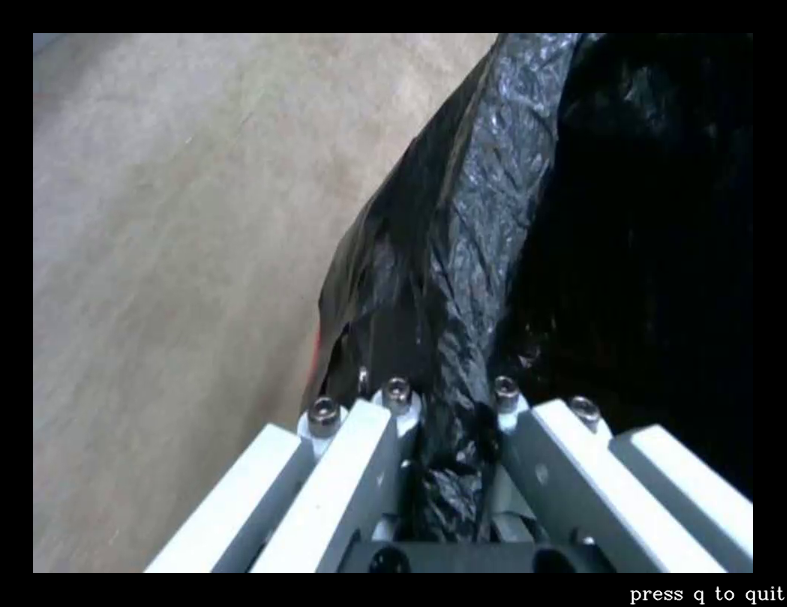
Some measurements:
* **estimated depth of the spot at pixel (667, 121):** 178 mm
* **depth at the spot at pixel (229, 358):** 389 mm
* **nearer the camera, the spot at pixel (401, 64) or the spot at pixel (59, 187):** the spot at pixel (59, 187)
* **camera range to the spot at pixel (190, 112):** 443 mm
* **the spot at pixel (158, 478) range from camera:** 335 mm
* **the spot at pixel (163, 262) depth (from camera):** 385 mm
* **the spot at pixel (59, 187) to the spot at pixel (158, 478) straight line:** 238 mm
